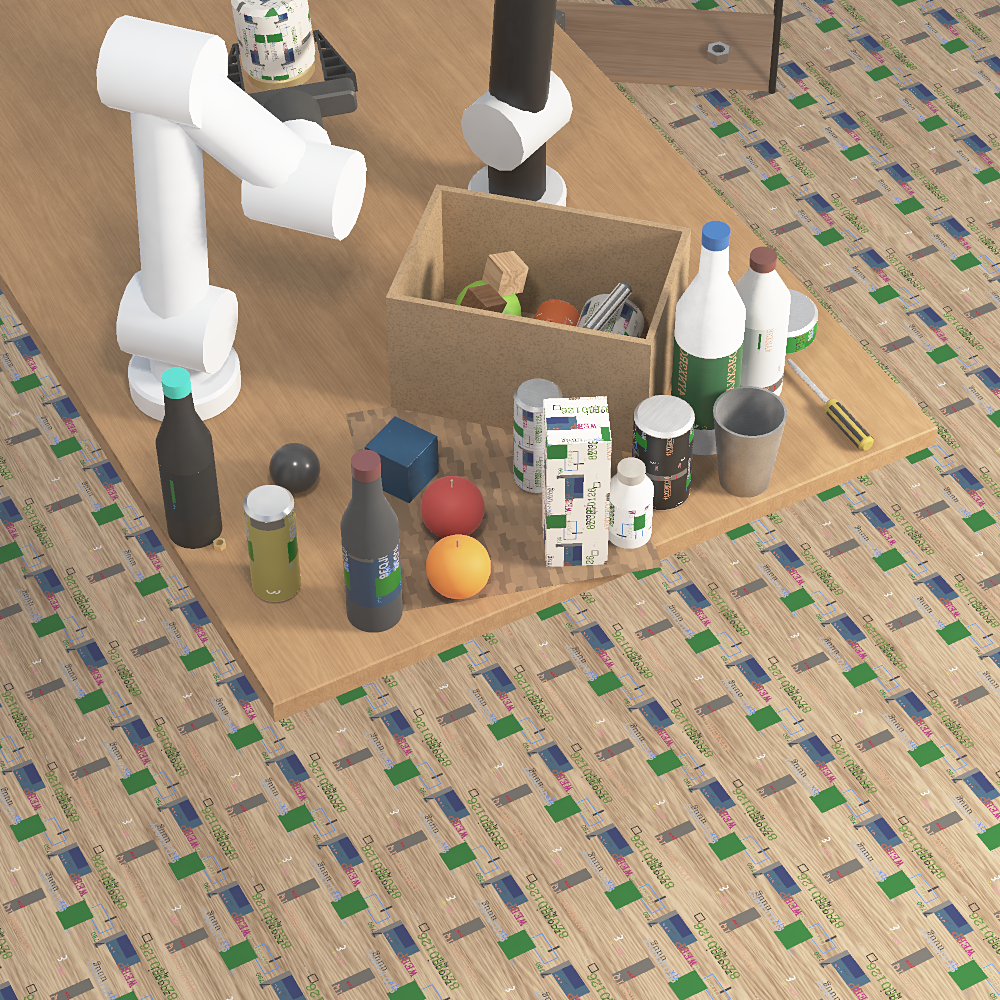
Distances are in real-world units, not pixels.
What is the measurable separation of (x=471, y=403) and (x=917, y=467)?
57.05 inches

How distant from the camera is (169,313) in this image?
2994mm

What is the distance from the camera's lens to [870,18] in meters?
5.146

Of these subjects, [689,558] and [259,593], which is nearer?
[259,593]

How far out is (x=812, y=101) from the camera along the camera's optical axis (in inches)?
195.76

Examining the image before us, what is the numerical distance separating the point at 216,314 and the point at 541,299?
404 millimetres

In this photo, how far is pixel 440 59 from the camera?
11.633ft

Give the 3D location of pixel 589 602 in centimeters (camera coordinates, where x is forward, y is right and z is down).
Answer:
(412.9, 13.7, 15.7)

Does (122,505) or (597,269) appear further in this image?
(122,505)

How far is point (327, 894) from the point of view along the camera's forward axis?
375.9 cm

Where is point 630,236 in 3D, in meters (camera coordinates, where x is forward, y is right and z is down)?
(3.073, 0.149, -0.300)

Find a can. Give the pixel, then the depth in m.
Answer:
[272,543], 2.821 m

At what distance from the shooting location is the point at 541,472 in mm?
2972

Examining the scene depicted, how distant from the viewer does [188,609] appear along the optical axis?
4124mm

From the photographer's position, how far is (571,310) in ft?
10.278

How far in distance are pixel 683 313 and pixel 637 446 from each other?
0.499 ft

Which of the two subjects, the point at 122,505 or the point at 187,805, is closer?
the point at 187,805

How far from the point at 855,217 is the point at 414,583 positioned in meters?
2.057
